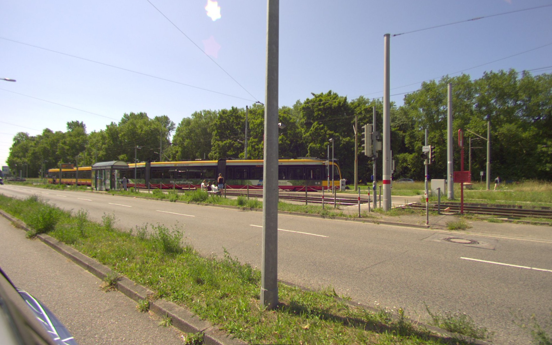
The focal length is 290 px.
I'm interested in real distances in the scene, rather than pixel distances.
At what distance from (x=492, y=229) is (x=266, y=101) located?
8922 mm

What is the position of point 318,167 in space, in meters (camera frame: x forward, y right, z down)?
(29.06, 4.80, -0.40)

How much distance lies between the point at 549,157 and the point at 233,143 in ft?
192

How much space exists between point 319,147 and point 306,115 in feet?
22.5

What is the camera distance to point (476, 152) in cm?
5784

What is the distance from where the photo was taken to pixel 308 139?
49.5 m

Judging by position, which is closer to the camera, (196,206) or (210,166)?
(196,206)

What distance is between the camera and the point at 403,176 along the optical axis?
6472 centimetres

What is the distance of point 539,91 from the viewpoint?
56102 mm

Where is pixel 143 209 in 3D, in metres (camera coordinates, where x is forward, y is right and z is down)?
(14.64, -6.56, 1.87)

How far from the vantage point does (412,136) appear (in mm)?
64740

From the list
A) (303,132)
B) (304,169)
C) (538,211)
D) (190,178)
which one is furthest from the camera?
(303,132)

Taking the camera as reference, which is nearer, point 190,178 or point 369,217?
point 369,217

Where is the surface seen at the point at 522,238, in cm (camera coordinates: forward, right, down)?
(757, 661, 173)

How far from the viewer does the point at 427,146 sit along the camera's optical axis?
18.2 metres

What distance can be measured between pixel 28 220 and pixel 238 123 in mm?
51539

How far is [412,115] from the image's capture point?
65553mm

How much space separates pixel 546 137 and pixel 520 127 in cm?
480

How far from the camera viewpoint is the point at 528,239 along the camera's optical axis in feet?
24.4

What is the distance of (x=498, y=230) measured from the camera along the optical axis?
27.5 ft

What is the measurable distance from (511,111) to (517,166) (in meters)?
11.1

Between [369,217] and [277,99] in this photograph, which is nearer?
[277,99]

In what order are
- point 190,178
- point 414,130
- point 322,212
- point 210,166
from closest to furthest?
point 322,212
point 210,166
point 190,178
point 414,130
